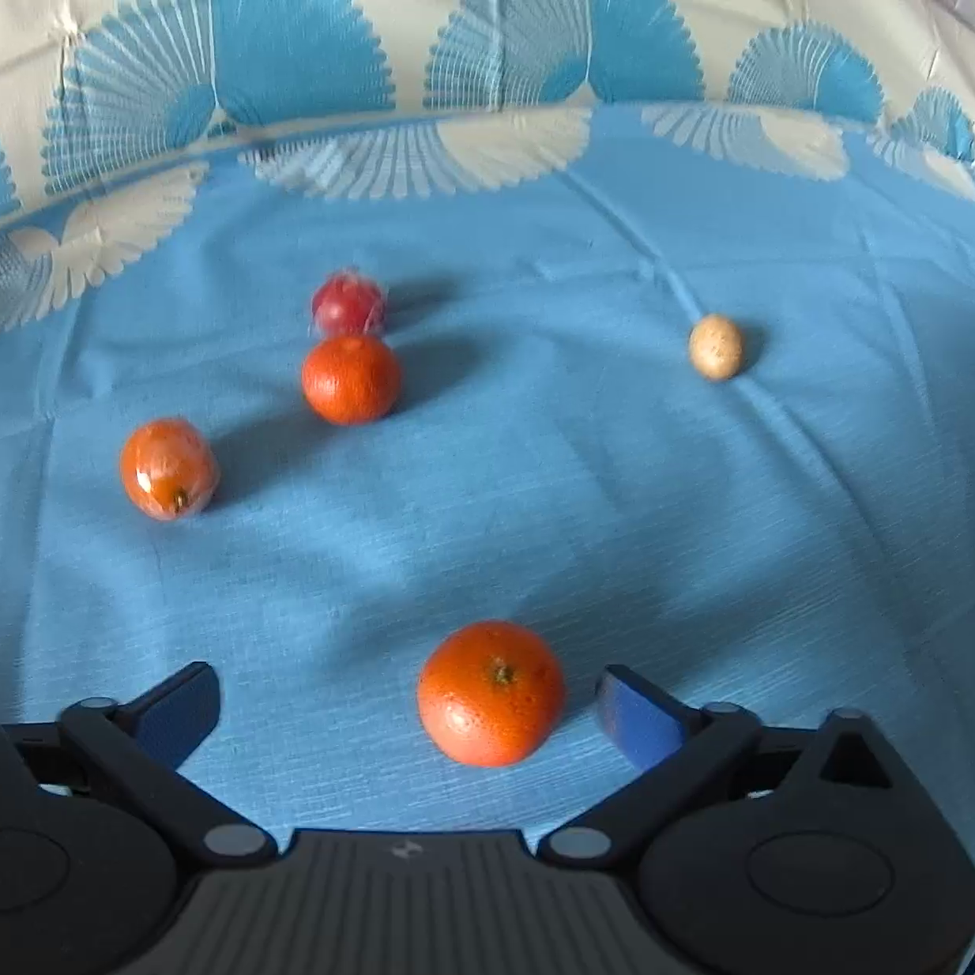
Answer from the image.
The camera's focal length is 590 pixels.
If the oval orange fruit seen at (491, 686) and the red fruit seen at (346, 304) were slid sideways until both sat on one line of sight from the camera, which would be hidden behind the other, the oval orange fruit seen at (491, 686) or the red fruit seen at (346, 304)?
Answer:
the red fruit
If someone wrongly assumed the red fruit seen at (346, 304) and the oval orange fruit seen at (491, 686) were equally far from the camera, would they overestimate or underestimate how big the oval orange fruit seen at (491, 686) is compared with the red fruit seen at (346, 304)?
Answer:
overestimate
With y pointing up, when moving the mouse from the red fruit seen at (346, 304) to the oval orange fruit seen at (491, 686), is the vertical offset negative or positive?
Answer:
negative
